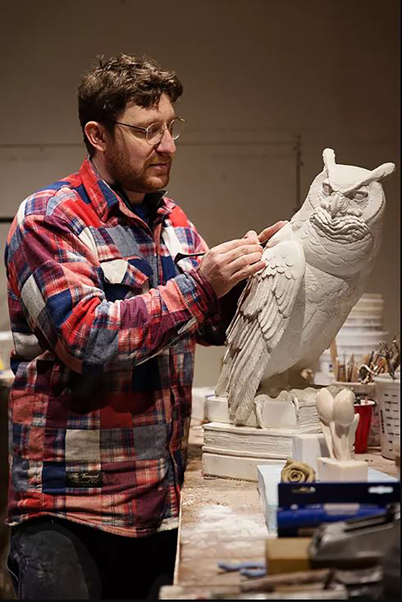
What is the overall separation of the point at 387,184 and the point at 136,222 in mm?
1864

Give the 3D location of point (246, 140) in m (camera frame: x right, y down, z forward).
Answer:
(0.22, -0.76, 3.64)

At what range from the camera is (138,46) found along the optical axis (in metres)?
3.31

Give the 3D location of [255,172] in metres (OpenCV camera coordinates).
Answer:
(0.26, -0.61, 3.66)

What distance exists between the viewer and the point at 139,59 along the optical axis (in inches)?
87.4

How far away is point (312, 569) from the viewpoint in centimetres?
118

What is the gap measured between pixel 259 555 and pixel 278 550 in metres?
0.21

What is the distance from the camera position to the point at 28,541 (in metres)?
2.01

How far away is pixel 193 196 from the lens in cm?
367

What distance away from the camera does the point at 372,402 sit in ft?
7.83

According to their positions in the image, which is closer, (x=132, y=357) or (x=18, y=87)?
(x=132, y=357)

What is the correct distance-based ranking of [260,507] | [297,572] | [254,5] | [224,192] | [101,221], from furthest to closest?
[224,192] → [254,5] → [101,221] → [260,507] → [297,572]

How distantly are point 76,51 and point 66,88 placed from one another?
0.16 meters

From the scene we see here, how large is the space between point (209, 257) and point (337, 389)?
47 centimetres

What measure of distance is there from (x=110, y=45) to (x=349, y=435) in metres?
2.20

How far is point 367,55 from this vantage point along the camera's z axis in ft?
11.4

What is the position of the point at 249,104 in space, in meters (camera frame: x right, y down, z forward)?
(0.23, -0.92, 3.62)

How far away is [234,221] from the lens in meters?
3.73

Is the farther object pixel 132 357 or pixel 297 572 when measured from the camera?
pixel 132 357

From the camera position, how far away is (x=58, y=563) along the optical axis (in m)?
1.97

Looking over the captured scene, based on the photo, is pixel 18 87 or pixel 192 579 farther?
pixel 18 87

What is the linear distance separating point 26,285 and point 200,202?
1847 mm

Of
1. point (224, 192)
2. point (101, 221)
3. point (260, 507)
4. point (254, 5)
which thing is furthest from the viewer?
point (224, 192)
